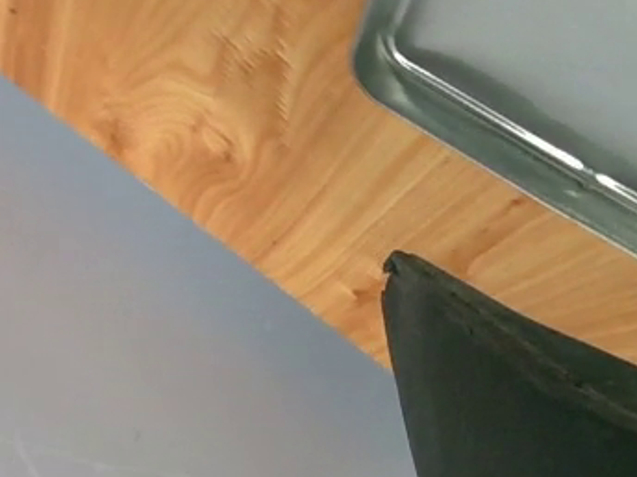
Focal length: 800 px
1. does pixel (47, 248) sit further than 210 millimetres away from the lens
Yes
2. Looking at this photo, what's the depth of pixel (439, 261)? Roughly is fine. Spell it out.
Two hundred seventy-five millimetres
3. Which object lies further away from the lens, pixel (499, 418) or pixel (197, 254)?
Pixel (197, 254)
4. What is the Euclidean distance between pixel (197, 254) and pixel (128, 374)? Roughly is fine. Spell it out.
Sixty-five millimetres
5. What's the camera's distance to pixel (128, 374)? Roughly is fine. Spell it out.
Three hundred fifty millimetres
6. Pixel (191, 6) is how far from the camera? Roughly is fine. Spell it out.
Two hundred thirty-six millimetres
